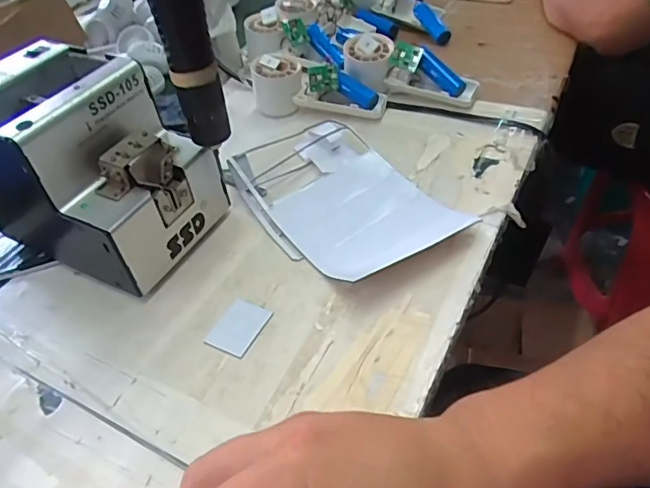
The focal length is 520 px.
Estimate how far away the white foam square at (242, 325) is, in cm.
40.5
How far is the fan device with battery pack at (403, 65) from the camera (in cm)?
59.6
